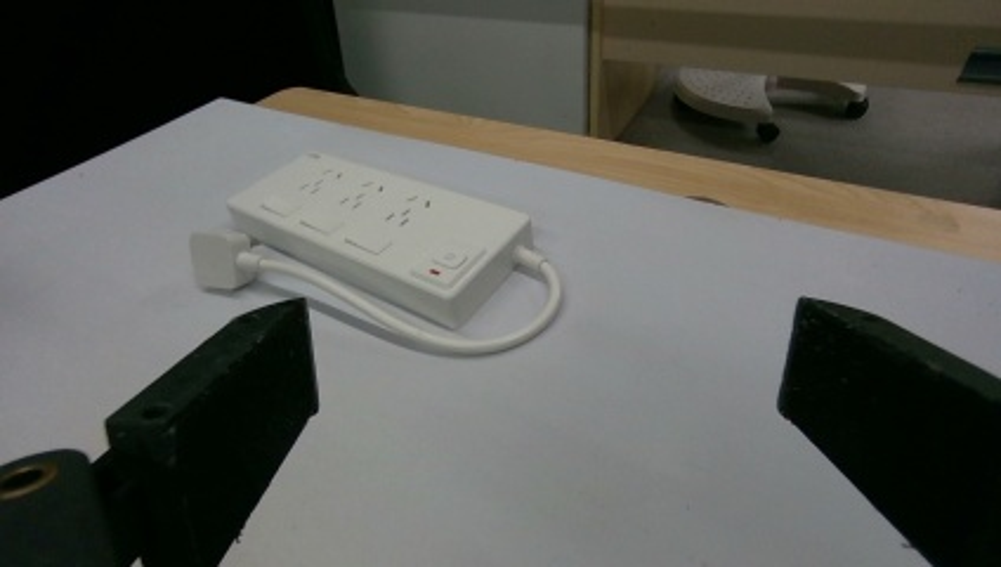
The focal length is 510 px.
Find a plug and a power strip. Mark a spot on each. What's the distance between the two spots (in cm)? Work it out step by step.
Plug: at (218, 244), depth ≈ 31.8 cm
Power strip: at (411, 242), depth ≈ 31.3 cm
Offset in the image plane ≈ 12.2 cm
Depth offset = 31.8 - 31.3 = 0.5 cm
Distance = √(offset in the image plane² + depth offset²) = √(12.2² + 0.5²) = 12.2 cm
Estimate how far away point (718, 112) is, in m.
1.678
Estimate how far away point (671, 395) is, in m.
0.245
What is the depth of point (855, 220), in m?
0.358
